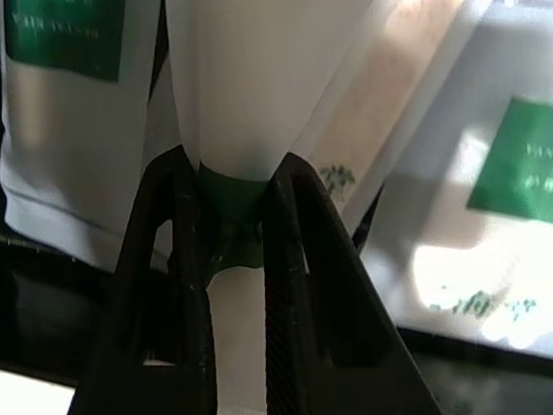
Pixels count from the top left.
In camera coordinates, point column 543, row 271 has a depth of 6.4 in.
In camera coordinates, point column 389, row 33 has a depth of 5.2 in.
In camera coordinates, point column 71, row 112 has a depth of 5.6 in.
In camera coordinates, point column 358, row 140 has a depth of 5.8 in.
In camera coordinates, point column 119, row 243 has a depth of 6.5 in.
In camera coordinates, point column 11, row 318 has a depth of 6.5 in.
